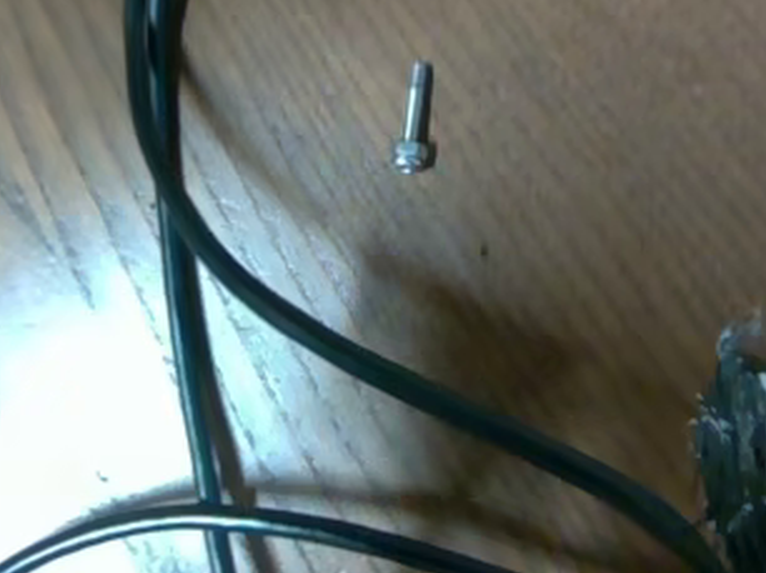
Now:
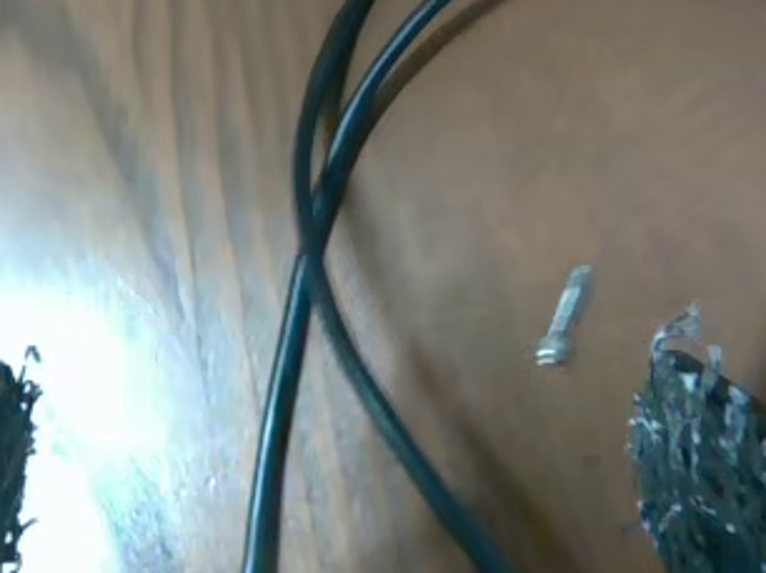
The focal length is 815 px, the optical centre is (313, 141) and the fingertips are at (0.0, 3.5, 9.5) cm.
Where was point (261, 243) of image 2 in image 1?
[105, 154]
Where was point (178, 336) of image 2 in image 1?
[54, 272]
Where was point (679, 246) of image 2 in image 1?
[513, 7]
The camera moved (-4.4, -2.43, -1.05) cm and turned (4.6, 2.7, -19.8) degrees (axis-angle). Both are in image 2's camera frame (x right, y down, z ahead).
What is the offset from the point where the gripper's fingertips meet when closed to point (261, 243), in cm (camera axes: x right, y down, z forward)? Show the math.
Same point in image 1: (105, 154)
Lens distortion: small
Without the rotation = (105, 154) rotated by (-4.6, -2.7, 19.8) degrees = (61, 140)
Parallax in x = 61 - 261 = -200 px
Pixels from centre = 61 - 313 = -252 px
Depth = (focal length * move right - pixels from centre * move ahead) / parallax = (815 * (-4.4) - (-252) * (-1.05)) / (-200) = (-3586 - 264.6) / (-200) = -3850.6 / (-200) = 19.3 cm
Right of the camera = (x - centre x) * depth / focal length = (261 - 313) * 19.3 / 815 = -1.2 cm
Down from the camera = (y - centre y) * depth / focal length = (243 - 141) * 19.3 / 815 = 2.4 cm
Offset = (right, down, depth) - fingertips = (-1.2, 2.4, 19.3) - (0.0, 3.5, 9.5) = (-1.2, -1.1, 9.8) cm
If I closed now, would that point be between the fingertips? no
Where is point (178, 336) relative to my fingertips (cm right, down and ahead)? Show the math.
Same point in image 1: (54, 272)
Lens distortion: small
Without the rotation = (54, 272) rotated by (-4.6, -2.7, 19.8) degrees = (-33, 236)
Parallax in x = -33 - 178 = -211 px
Pixels from centre = -33 - 313 = -346 px
Depth = (focal length * move right - pixels from centre * move ahead) / parallax = (815 * (-4.4) - (-346) * (-1.05)) / (-211) = (-3586 - 363.3) / (-211) = -3949.3 / (-211) = 18.7 cm
Right of the camera = (x - centre x) * depth / focal length = (178 - 313) * 18.7 / 815 = -3.1 cm
Down from the camera = (y - centre y) * depth / focal length = (336 - 141) * 18.7 / 815 = 4.5 cm
Offset = (right, down, depth) - fingertips = (-3.1, 4.5, 18.7) - (0.0, 3.5, 9.5) = (-3.1, 1.0, 9.2) cm
If I closed now, would that point be between the fingertips? no
